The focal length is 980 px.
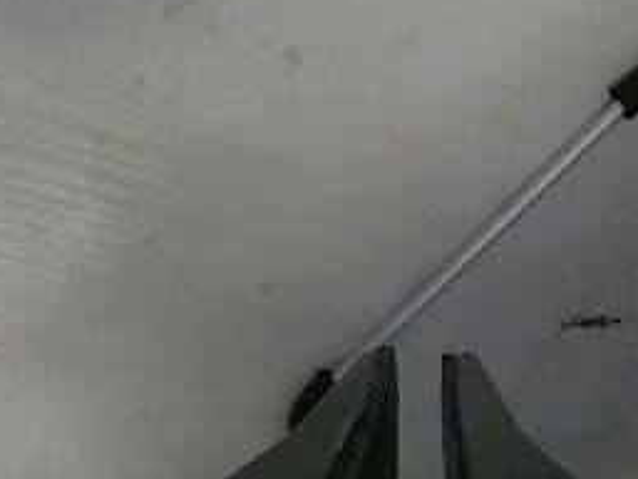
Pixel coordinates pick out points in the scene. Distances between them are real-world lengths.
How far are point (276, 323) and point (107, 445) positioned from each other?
56 mm

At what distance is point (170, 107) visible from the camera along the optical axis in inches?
9.52

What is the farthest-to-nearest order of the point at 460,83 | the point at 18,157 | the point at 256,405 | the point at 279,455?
1. the point at 256,405
2. the point at 460,83
3. the point at 18,157
4. the point at 279,455

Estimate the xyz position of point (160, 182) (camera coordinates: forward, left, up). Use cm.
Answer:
(24.9, 3.8, 1.4)

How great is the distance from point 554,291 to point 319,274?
76 mm

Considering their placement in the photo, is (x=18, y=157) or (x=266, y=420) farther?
(x=266, y=420)

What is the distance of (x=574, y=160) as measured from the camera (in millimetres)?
276

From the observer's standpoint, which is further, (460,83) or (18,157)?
(460,83)

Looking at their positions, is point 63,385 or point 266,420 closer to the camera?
point 63,385

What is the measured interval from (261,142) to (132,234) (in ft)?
0.13

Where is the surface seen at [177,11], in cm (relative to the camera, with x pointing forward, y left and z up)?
(23.3, 3.2, 5.3)

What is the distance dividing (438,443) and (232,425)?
2.64 inches

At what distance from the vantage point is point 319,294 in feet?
0.89

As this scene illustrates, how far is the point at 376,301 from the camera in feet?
0.92

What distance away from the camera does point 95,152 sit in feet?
0.79

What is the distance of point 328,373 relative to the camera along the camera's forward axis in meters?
0.28

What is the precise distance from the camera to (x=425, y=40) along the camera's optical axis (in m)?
0.25

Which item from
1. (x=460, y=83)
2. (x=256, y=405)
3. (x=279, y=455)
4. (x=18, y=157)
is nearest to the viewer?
(x=279, y=455)

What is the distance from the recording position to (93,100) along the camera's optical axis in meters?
0.24

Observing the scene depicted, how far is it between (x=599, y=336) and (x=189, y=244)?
0.14 m

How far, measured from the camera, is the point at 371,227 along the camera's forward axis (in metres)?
0.27

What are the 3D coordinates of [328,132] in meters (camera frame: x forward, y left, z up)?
(0.255, -0.003, 0.027)

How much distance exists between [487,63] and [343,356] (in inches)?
3.64
